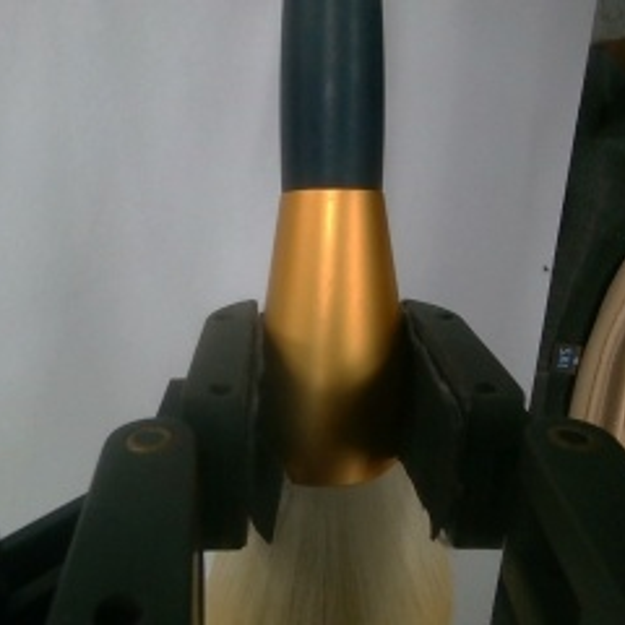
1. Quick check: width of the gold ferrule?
Somewhere near 1.9 cm.
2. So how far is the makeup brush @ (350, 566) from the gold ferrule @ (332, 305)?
That's roughly 3.6 cm.
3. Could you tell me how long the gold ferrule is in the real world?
4.1 cm end to end.
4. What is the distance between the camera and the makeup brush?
The camera is 7.7 cm from the makeup brush.
